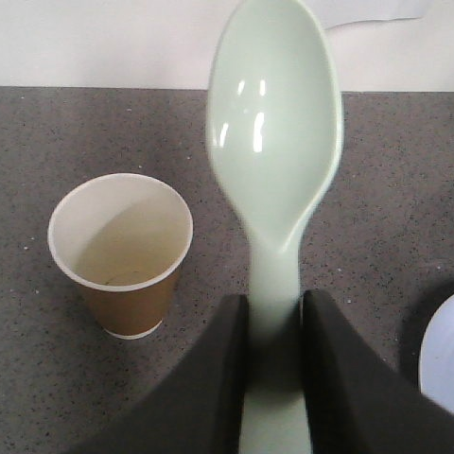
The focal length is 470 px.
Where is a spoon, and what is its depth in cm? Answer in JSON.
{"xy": [275, 122], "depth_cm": 13.2}
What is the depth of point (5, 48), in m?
0.485
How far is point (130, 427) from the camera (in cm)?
6.5
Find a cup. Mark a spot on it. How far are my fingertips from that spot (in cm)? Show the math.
Where the fingertips would meet: pixel (274, 323), depth ≈ 12.0 cm
Cup: pixel (119, 231), depth ≈ 36.4 cm
Forward = object depth - fingertip depth = 36.4 - 12.0 = 24.4 cm
Right of the fingertips ≈ -12.0 cm
Down from the fingertips ≈ -1.1 cm
Total distance = sqrt(forward^2 + right^2 + down^2) = sqrt(24.4^2 + (-12.0)^2 + (-1.1)^2) = 27.2 cm
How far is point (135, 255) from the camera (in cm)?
39.1
